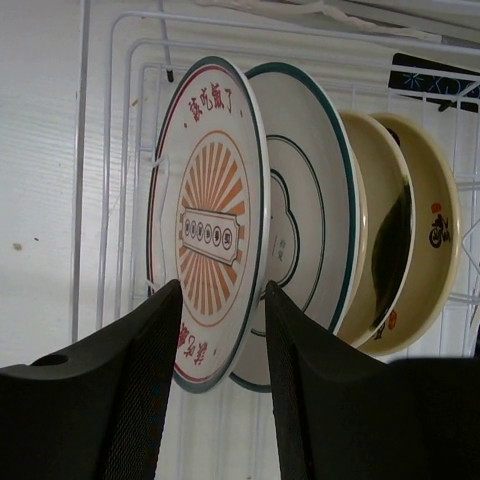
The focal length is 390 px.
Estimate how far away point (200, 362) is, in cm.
20.1
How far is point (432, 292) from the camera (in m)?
0.198
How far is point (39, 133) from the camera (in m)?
0.302
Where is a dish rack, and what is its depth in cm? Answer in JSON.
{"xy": [210, 440], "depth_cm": 32.9}
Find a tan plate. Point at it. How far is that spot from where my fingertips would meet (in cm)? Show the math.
Where the fingertips would meet: at (223, 289), depth ≈ 14.9 cm
Tan plate: at (383, 167), depth ≈ 20.1 cm
Ahead = object depth − fingertip depth = 20.1 − 14.9 = 5.2 cm
Right of the fingertips ≈ 8.0 cm
Down from the fingertips ≈ -5.7 cm
Straight-line distance = √(ahead² + right² + down²) = √(5.2² + 8.0² + (-5.7)²) = 11.1 cm
